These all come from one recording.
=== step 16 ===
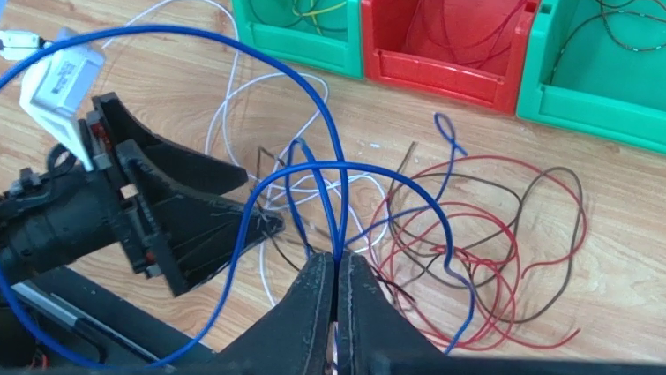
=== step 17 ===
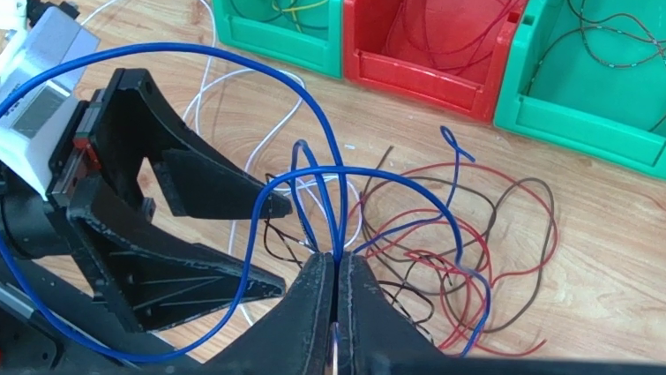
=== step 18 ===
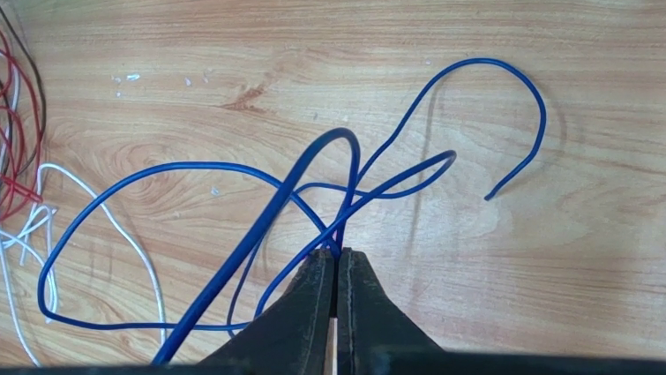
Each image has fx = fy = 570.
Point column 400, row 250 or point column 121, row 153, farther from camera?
point column 121, row 153
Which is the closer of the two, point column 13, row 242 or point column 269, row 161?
point column 269, row 161
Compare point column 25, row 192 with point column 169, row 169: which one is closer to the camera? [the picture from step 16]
point column 25, row 192
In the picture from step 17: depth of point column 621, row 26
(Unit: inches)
16.2 inches
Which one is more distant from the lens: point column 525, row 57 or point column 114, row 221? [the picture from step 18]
point column 114, row 221
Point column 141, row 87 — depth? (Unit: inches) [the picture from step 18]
11.4 inches
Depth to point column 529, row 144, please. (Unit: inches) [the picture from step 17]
16.4 inches
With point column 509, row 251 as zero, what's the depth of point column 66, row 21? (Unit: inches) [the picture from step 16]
9.1 inches
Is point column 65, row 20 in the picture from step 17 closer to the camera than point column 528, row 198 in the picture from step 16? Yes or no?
yes
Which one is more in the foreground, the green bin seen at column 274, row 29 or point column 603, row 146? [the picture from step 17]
point column 603, row 146
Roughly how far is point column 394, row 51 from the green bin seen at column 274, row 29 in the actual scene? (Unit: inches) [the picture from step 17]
3.9 inches
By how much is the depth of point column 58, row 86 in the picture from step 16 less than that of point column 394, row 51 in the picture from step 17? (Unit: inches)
5.8 inches
